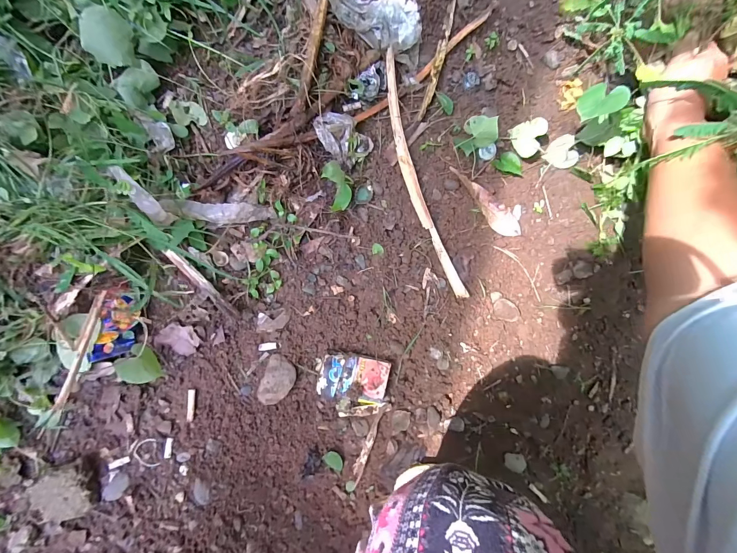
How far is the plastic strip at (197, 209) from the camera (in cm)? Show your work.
Endpoints: (107, 171), (275, 217)
Actual size ≈ 20.9 cm
Apparent size = √((275 − 107)² + (217 − 171)²) = 174 px
Focal length ≈ 340 px
Depth = focal length × actual size ÷ apparent size = 340 × 20.9 ÷ 174 = 40.8 cm
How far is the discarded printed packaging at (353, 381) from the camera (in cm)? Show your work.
Endpoints: (316, 384), (388, 384)
Actual size ≈ 9.7 cm
Apparent size = 388 − 316 = 72 px
Depth = focal length × actual size ÷ apparent size = 340 × 9.7 ÷ 72 = 45.8 cm
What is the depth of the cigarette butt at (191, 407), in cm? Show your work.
Endpoints: (191, 389), (190, 422)
Actual size ≈ 4.4 cm
Apparent size = √((191 − 190)² + (422 − 389)²) = 33 px
Depth = focal length × actual size ÷ apparent size = 340 × 4.4 ÷ 33 = 45.3 cm
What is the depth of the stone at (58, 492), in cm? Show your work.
Endpoints: (29, 509), (88, 491)
Actual size ≈ 7.6 cm
Apparent size = √((88 − 29)² + (509 − 491)²) = 62 px
Depth = focal length × actual size ÷ apparent size = 340 × 7.6 ÷ 62 = 41.7 cm
